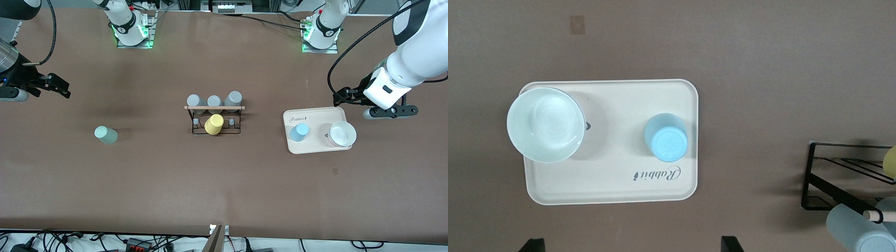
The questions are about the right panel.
what is distance of the light blue cup at [666, 137] to the camera
No need to be exact. Reply in plain English. -> Around 44 centimeters.
what is distance of the tray at [613, 182] to the camera
No need to be exact. Reply in plain English. -> Around 54 centimeters.
what is distance of the wider white bowl at [545, 125] to the camera
No need to be exact. Reply in plain English. -> Around 50 centimeters.
What lateral offset do the fingertips have to make up to be aligned with the tray at [613, 182]? No need to be exact. Reply in plain English. -> 6 centimeters left, more or less.
Give the two-axis move, ignoring depth, that centers the gripper on the light blue cup at [666, 137]. No need to be exact. Reply in plain English. -> Correction is 3 centimeters right and 3 centimeters up.
